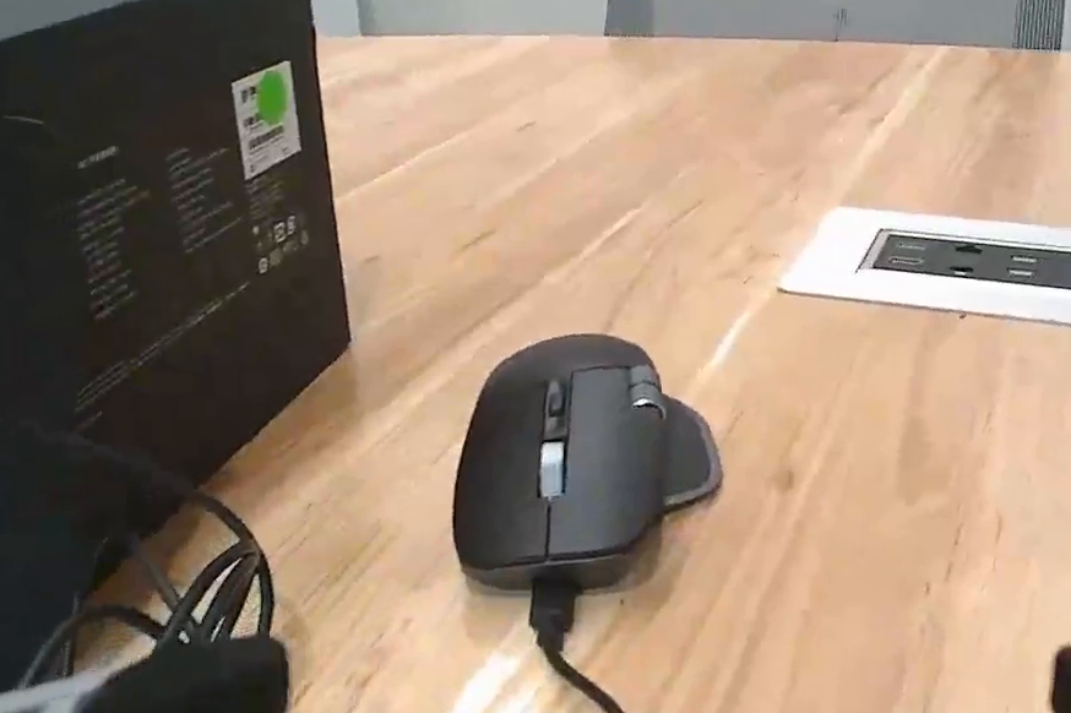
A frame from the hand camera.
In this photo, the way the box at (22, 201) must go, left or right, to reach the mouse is right.
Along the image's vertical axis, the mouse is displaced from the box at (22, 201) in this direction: down.
